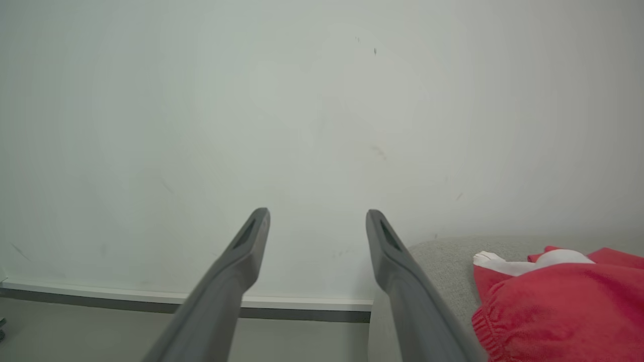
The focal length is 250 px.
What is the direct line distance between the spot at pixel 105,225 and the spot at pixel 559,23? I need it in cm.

90.9 cm

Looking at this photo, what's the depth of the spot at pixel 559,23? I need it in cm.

34.6 cm

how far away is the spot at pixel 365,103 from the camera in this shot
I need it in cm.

40.4 cm

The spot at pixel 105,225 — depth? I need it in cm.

51.5 cm

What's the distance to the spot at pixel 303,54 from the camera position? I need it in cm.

37.7 cm

